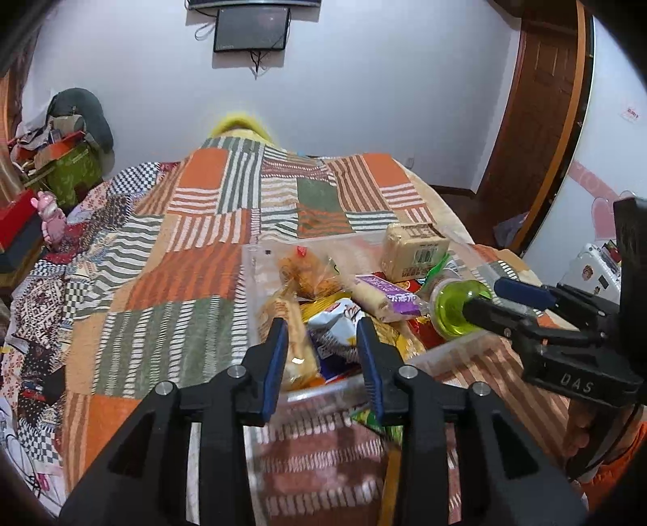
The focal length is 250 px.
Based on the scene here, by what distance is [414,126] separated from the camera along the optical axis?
5.102ft

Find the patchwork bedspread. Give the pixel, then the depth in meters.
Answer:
[162, 283], 0.285 meters

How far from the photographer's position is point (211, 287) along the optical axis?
27.7 cm

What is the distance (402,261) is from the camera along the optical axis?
25.5 cm

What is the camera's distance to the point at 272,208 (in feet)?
1.66

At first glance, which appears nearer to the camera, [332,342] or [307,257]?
[332,342]

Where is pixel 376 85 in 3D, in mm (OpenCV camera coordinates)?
(341, -1137, 1287)

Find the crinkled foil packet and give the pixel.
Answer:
(340, 324)

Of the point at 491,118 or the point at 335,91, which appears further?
the point at 491,118

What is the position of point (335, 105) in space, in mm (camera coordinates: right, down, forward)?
(69, -978, 1341)

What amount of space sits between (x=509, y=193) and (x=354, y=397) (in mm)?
2259

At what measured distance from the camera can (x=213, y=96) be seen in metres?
1.09

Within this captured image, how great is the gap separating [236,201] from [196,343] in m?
0.37

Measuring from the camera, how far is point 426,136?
1.63 metres

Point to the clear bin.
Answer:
[251,283]

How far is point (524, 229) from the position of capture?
1038mm

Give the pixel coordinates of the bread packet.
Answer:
(293,344)

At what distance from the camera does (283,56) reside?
104.2 cm

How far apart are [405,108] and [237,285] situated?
173.0 centimetres

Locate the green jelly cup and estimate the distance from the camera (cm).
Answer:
(457, 310), 17.4 cm

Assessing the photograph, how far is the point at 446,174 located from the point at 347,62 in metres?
1.31

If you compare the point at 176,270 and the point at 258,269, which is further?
the point at 176,270
